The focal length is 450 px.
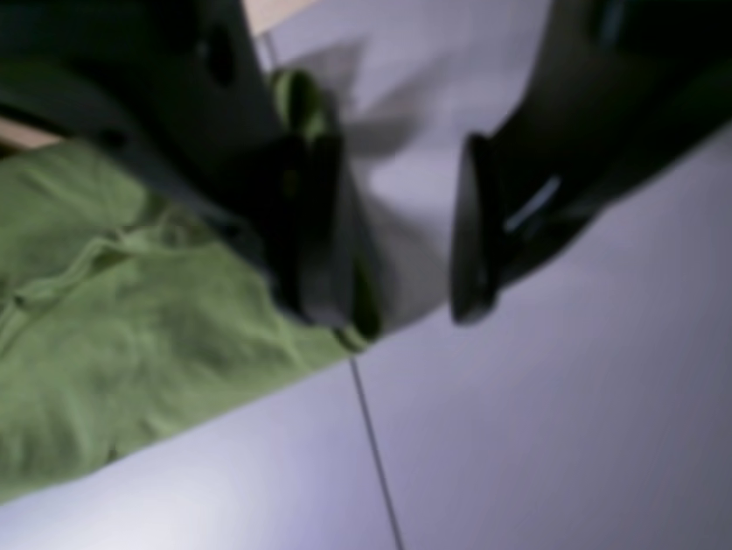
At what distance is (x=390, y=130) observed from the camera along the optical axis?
7.75 inches

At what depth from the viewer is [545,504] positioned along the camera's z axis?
0.160 metres

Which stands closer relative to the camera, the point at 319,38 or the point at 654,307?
the point at 654,307

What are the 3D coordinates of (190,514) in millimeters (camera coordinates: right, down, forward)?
(-81, 110, 227)

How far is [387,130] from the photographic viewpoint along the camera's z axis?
197mm

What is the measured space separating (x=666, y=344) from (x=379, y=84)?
15.3 cm

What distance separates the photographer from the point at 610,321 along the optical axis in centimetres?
15.5

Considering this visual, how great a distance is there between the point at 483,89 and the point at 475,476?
0.152 m

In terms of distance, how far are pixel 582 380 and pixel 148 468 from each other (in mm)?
208

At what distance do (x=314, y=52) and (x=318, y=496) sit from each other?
20.0cm

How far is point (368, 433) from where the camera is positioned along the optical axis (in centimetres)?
19.1

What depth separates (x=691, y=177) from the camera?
0.485 ft

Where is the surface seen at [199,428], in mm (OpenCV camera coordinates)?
(-79, 73, 229)

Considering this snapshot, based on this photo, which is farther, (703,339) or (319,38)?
(319,38)

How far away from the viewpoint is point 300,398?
0.679ft

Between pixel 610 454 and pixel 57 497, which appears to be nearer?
pixel 610 454

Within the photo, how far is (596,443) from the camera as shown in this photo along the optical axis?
0.155 m

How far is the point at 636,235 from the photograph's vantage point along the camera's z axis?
0.503 feet

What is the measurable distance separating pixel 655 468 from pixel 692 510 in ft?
0.046

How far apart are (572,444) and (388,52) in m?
0.176

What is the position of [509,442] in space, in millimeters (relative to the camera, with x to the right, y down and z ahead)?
(52, 62, 167)
